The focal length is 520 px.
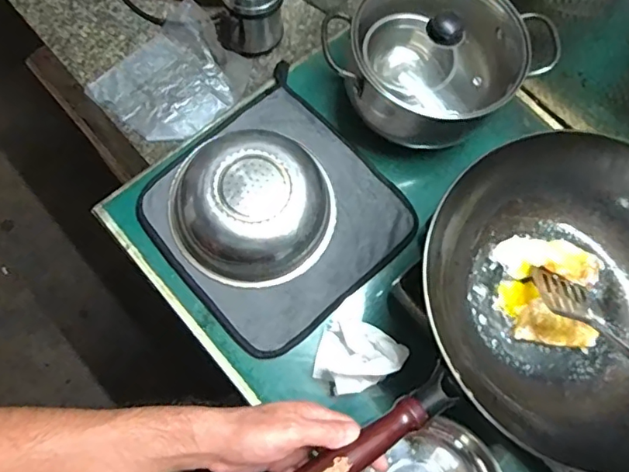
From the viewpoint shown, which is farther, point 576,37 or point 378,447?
point 576,37

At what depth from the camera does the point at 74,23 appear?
79.7cm

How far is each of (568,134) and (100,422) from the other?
0.559 meters

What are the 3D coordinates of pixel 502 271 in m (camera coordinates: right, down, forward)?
(0.221, 0.041, 0.635)

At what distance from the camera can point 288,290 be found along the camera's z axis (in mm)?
674

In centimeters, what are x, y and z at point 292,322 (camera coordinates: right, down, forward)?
(-2.8, 10.8, 66.1)

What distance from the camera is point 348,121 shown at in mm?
776

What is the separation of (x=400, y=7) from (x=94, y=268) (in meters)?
1.126

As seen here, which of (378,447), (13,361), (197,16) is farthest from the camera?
(13,361)

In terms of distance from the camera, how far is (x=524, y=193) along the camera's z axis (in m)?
0.641

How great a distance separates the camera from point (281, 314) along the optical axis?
664 mm

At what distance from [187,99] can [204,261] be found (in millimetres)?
264

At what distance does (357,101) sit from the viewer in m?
0.703

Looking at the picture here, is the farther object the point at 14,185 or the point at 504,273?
the point at 14,185

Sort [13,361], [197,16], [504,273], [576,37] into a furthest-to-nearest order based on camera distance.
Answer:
[13,361] > [197,16] > [576,37] > [504,273]

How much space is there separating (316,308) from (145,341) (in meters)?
0.905

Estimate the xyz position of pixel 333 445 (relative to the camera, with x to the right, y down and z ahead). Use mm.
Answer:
(15, 174, 442)

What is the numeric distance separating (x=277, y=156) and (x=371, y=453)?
35.5 centimetres

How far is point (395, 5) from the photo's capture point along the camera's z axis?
702 mm

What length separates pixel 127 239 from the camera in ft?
2.216

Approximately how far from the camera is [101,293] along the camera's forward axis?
1440 mm

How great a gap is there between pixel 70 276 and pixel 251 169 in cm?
106.5

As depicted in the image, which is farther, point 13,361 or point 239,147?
point 13,361
